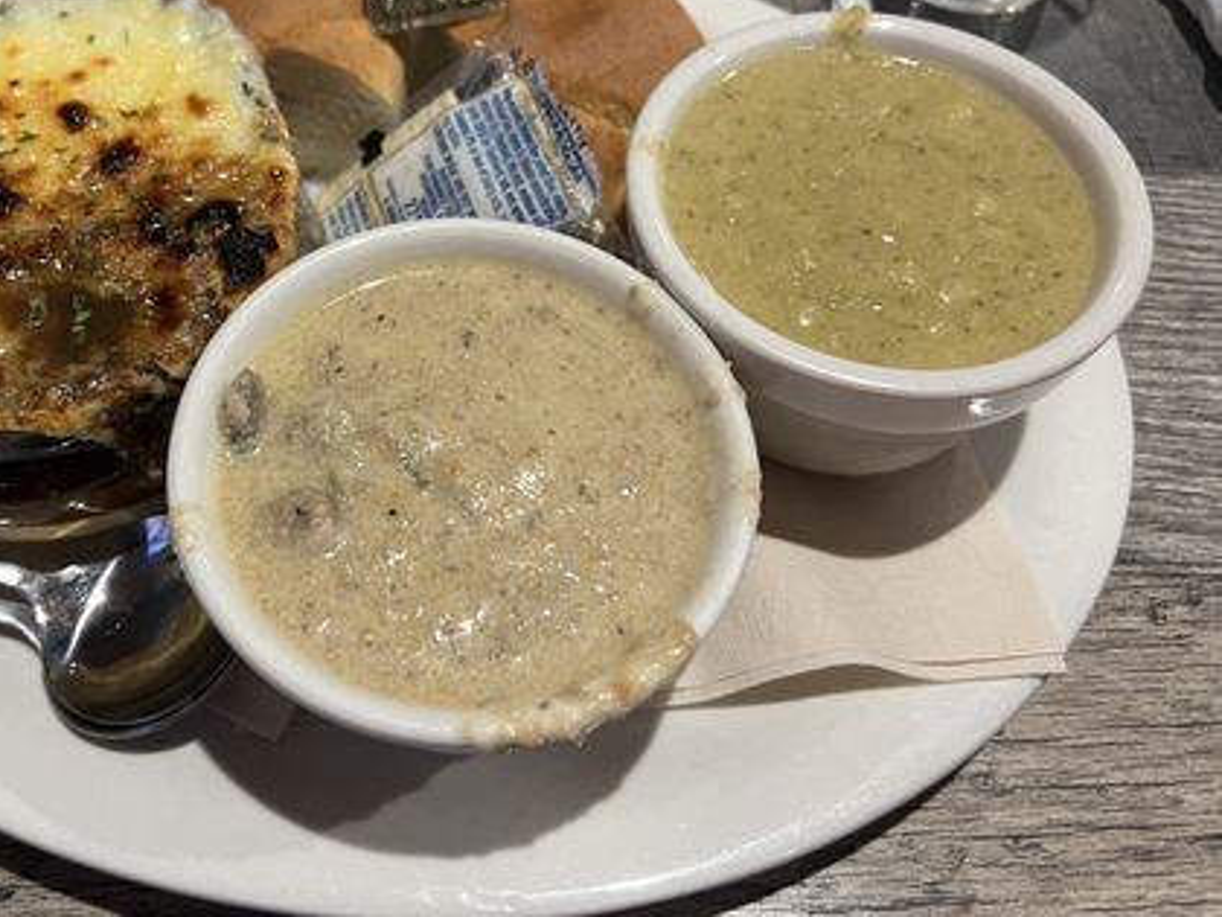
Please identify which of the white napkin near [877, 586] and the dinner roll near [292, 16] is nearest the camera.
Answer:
The white napkin
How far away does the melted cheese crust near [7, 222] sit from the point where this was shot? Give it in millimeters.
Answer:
410 millimeters
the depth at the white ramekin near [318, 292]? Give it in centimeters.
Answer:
39.5 centimeters
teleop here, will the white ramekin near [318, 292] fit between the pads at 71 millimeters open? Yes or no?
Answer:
No
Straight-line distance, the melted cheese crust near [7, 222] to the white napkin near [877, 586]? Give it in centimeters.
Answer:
18.2 centimeters
